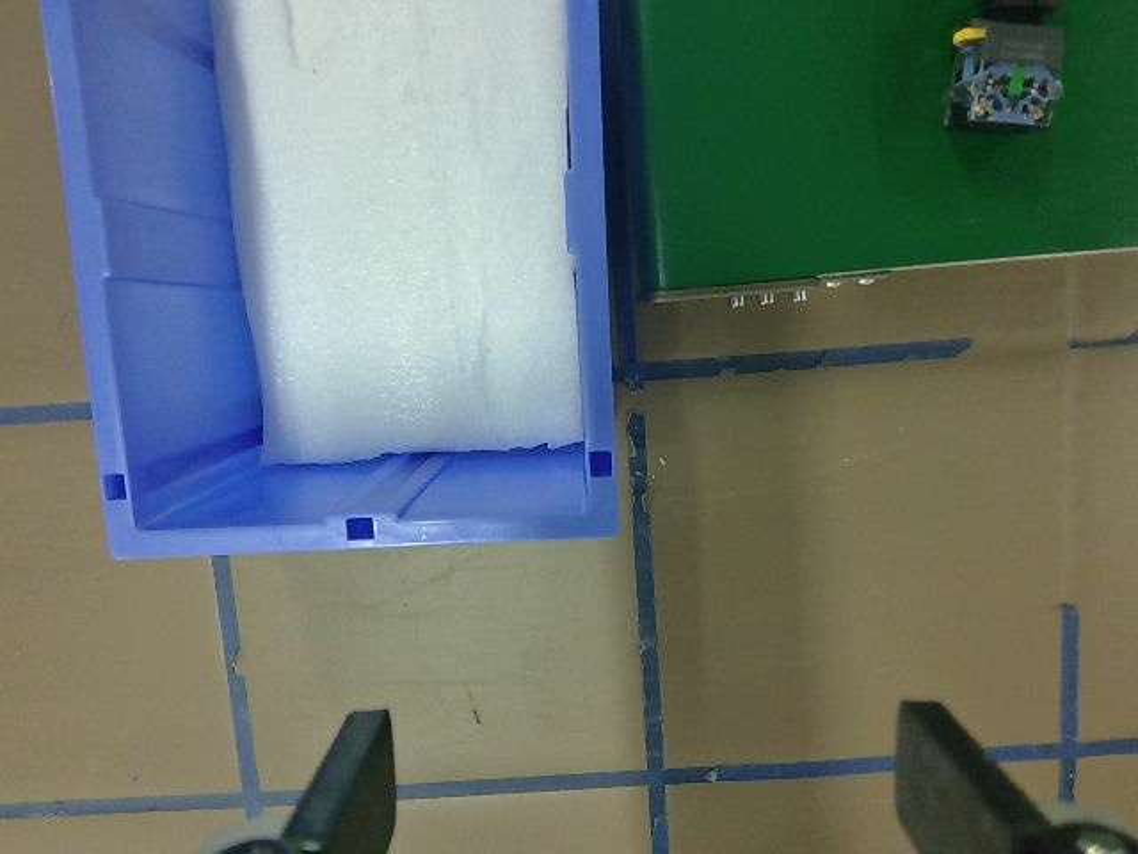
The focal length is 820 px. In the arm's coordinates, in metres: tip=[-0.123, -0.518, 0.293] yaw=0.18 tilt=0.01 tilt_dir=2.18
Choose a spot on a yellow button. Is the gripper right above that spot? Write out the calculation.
Yellow button: pixel (1005, 80)
Spot straight below the gripper: (611, 534)
Offset right in the image ≈ 0.172 m
Offset up in the image ≈ 0.181 m
Image right, in the arm's axes = (cos(yaw), sin(yaw)) = (cos(0.18), sin(0.18)) = (0.984, 0.179)
Image up, in the arm's axes = (-sin(yaw), cos(yaw)) = (-0.179, 0.984)
Move = offset right × image right + offset up × image up = 0.172 × (0.984, 0.179) + 0.181 × (-0.179, 0.984) = (0.137, 0.209) m
Goal = tip + move = (-0.123, -0.518) + (0.137, 0.209) = (0.014, -0.309) m
Length of the move = √(0.137² + 0.209²) = 0.250 m
Lined up (within 0.02 m)? 0.250 ≥ 0.02, so no
